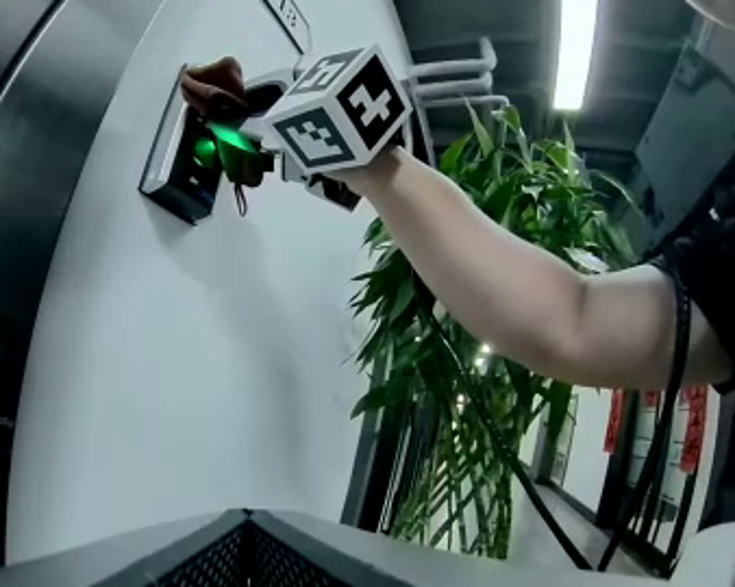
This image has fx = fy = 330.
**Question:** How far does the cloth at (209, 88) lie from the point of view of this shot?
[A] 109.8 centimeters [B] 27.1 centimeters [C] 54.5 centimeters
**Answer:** [B] 27.1 centimeters

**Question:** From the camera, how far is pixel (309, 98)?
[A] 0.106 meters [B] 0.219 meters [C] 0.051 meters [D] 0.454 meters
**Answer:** [B] 0.219 meters

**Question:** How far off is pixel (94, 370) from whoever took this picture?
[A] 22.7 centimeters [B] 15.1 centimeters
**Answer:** [A] 22.7 centimeters

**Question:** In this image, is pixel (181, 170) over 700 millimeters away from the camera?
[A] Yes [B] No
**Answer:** [B] No

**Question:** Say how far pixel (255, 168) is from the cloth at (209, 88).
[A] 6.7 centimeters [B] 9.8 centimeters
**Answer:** [B] 9.8 centimeters

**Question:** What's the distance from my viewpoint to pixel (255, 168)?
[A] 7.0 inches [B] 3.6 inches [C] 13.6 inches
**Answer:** [C] 13.6 inches

